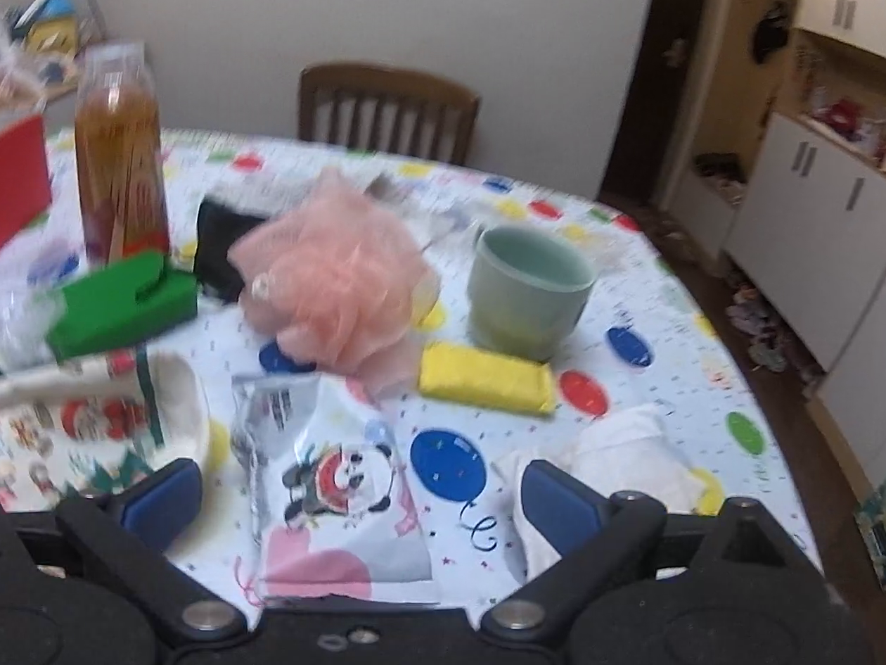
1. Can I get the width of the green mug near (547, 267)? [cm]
8 cm.
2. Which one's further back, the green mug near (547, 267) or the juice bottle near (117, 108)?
The green mug.
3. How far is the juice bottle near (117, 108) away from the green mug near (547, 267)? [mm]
338 mm.
